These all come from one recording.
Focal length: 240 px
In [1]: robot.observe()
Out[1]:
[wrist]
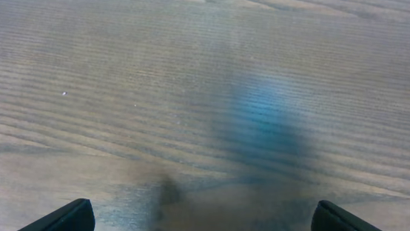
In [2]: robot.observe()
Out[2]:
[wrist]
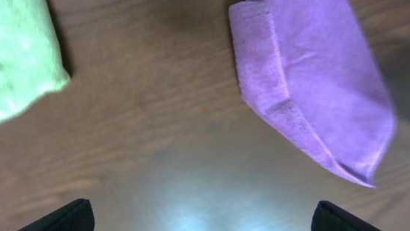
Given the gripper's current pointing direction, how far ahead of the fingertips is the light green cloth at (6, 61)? 222 millimeters.
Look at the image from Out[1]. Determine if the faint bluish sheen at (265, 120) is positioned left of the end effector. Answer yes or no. No.
